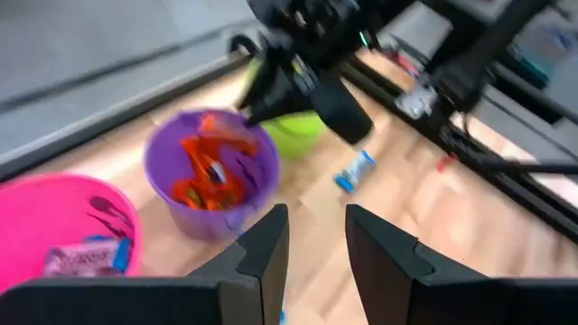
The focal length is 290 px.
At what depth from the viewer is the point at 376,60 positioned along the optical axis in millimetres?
737

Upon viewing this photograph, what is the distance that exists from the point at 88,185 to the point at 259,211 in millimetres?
215

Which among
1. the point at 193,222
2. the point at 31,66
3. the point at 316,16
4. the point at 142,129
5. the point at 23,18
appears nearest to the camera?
the point at 316,16

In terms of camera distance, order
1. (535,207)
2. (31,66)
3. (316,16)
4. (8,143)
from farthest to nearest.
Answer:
1. (31,66)
2. (8,143)
3. (535,207)
4. (316,16)

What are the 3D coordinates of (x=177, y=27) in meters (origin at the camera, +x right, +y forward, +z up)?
(-0.787, 2.003, 0.950)

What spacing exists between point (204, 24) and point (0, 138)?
138.0 cm

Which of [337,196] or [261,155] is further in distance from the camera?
[337,196]

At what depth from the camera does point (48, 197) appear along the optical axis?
278 mm

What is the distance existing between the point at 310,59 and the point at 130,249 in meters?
0.272

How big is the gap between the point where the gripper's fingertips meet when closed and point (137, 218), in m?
0.217

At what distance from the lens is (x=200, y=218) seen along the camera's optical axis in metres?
0.297

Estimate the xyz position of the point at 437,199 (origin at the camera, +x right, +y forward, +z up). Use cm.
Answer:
(26.5, 52.9, -6.2)

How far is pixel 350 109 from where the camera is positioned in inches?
8.34

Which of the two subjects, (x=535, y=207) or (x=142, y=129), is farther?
(x=535, y=207)

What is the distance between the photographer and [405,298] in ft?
0.203

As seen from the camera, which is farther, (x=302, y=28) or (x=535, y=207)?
(x=535, y=207)

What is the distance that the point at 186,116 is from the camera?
1.160 ft

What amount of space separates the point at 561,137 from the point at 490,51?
2365mm

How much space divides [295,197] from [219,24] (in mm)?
2069

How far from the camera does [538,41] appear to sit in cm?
84.5

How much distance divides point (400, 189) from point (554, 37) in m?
0.841

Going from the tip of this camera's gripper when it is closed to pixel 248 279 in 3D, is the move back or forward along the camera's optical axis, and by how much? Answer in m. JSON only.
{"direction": "back", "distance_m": 0.054}

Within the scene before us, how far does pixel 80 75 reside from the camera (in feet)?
5.126

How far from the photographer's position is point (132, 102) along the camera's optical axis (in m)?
0.466

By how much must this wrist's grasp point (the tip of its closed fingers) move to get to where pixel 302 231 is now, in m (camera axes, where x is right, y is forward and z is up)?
(0.005, 0.316, -0.077)

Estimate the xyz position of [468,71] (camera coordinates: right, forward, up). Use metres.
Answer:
(0.312, 0.511, 0.165)

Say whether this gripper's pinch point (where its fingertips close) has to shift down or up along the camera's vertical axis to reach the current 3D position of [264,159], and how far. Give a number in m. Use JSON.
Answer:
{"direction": "up", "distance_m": 0.027}
